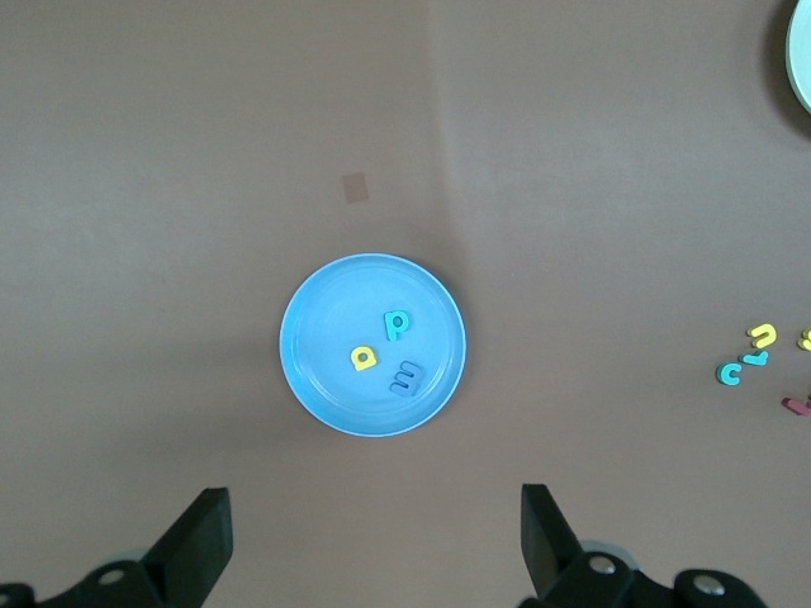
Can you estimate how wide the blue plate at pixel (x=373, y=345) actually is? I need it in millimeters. 198 mm
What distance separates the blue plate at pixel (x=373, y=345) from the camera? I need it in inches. 21.3 in
